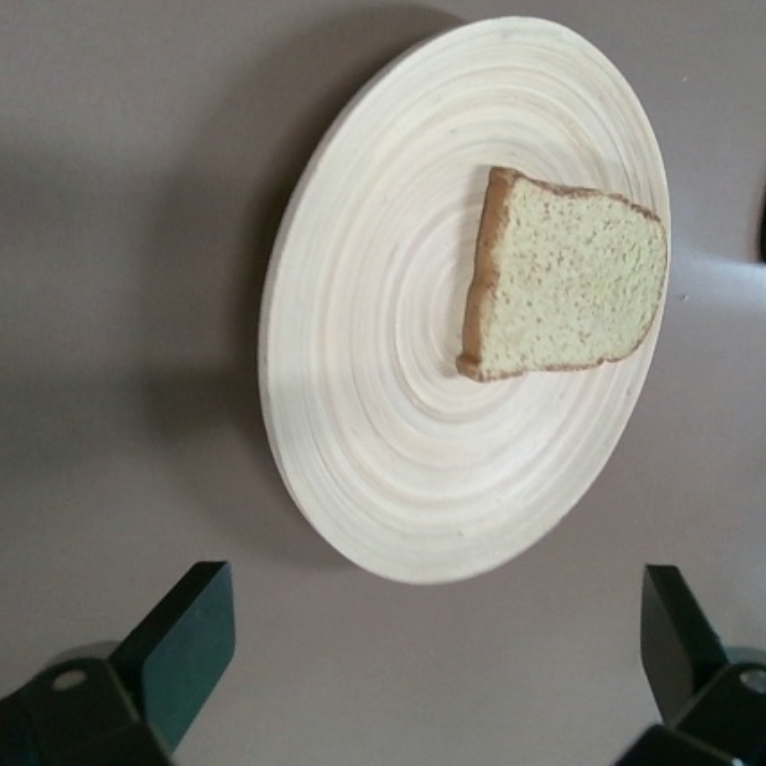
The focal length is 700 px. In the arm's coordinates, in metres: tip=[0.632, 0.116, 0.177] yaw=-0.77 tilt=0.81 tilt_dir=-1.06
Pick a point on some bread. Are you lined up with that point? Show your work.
Bread: pixel (565, 295)
Going straight down, the gripper lands at: (149, 413)
Gap right in the picture ≈ 0.229 m
Gap up in the picture ≈ 0.013 m
Picture right, in the arm's axes = (cos(yaw), sin(yaw)) = (cos(-0.77), sin(-0.77)) = (0.718, -0.696)
Picture up, in the arm's axes = (-sin(yaw), cos(yaw)) = (0.696, 0.718)
Move = gap right · picture right + gap up · picture up = 0.229 · (0.718, -0.696) + 0.013 · (0.696, 0.718) = (0.173, -0.150) m
New position = tip + move = (0.632, 0.116) + (0.173, -0.150) = (0.805, -0.034) m
Distance to move = √(0.173² + (-0.150)²) = 0.229 m
Lined up (within 0.02 m)? 0.229 ≥ 0.02, so no
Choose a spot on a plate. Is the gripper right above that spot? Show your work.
Plate: pixel (433, 474)
Going straight down, the gripper lands at: (149, 413)
Gap right in the picture ≈ 0.137 m
Gap up in the picture ≈ -0.076 m
Picture right, in the arm's axes = (cos(yaw), sin(yaw)) = (cos(-0.77), sin(-0.77)) = (0.718, -0.696)
Picture up, in the arm's axes = (-sin(yaw), cos(yaw)) = (0.696, 0.718)
Move = gap right · picture right + gap up · picture up = 0.137 · (0.718, -0.696) + (-0.076) · (0.696, 0.718) = (0.045, -0.150) m
New position = tip + move = (0.632, 0.116) + (0.045, -0.150) = (0.677, -0.034) m
Distance to move = √(0.045² + (-0.150)²) = 0.157 m
Lined up (within 0.02 m)? 0.157 ≥ 0.02, so no
